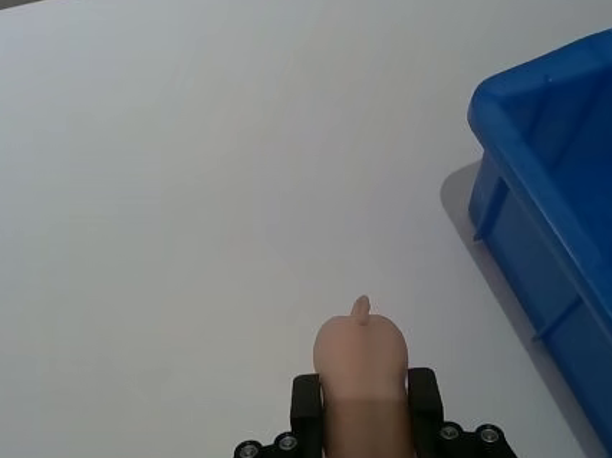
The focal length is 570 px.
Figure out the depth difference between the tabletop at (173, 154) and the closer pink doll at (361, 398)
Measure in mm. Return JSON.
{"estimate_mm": 80}
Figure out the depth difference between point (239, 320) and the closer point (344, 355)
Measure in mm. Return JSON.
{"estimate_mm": 41}
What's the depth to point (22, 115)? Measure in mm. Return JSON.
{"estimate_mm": 255}
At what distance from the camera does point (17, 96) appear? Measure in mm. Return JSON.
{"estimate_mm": 260}
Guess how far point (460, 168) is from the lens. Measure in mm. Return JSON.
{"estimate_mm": 242}
